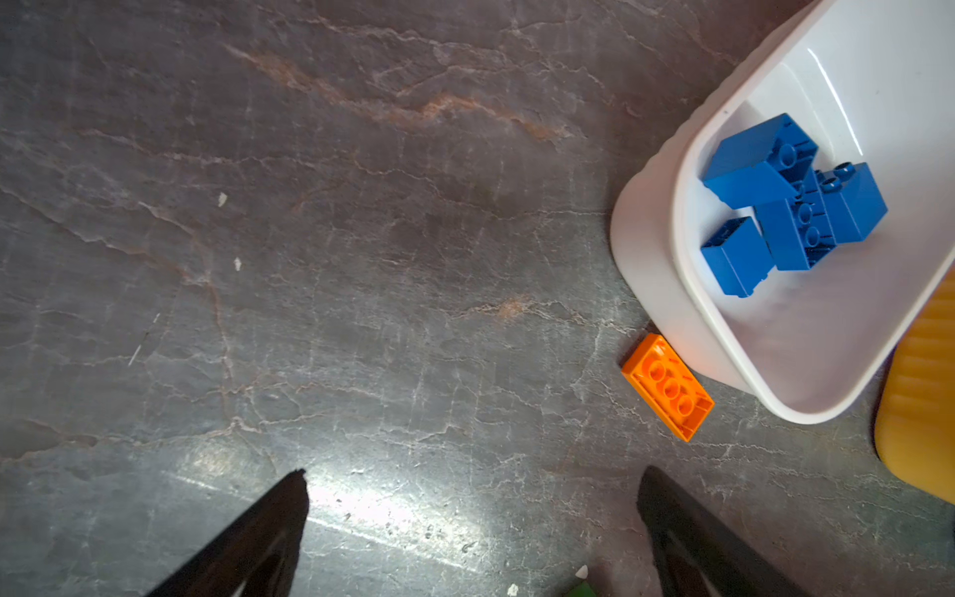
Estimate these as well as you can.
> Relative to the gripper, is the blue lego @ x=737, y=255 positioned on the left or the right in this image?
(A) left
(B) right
(B)
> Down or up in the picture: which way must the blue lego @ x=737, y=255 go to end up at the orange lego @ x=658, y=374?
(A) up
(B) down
(B)
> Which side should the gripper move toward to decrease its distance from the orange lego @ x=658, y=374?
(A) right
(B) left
(A)
